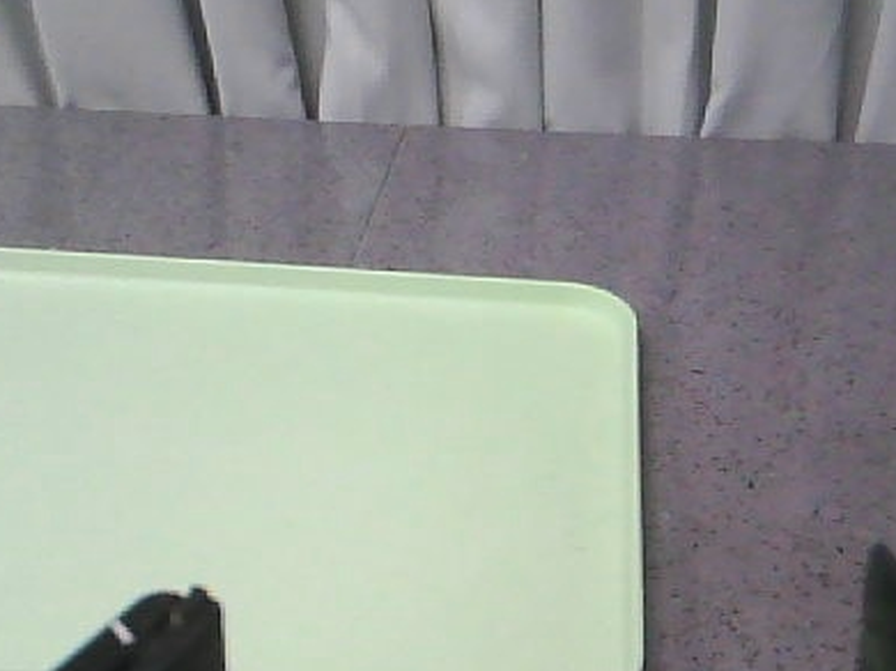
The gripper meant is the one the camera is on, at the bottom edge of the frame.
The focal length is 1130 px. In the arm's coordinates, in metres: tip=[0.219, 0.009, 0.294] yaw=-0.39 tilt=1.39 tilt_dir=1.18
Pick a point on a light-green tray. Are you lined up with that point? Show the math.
Light-green tray: pixel (37, 437)
Where the gripper would land if it went straight down: below the picture
Error right in the picture ≈ -0.192 m
Error up in the picture ≈ 0.280 m
Picture right, in the arm's axes = (cos(yaw), sin(yaw)) = (cos(-0.39), sin(-0.39)) = (0.925, -0.380)
Picture up, in the arm's axes = (-sin(yaw), cos(yaw)) = (0.380, 0.925)
Move = error right × picture right + error up × picture up = -0.192 × (0.925, -0.380) + 0.280 × (0.380, 0.925) = (-0.071, 0.332) m
Target = tip + move = (0.219, 0.009) + (-0.071, 0.332) = (0.148, 0.341) m
Distance to move = √((-0.071)² + 0.332²) = 0.340 m
Lined up (within 0.02 m)? 0.340 ≥ 0.02, so no
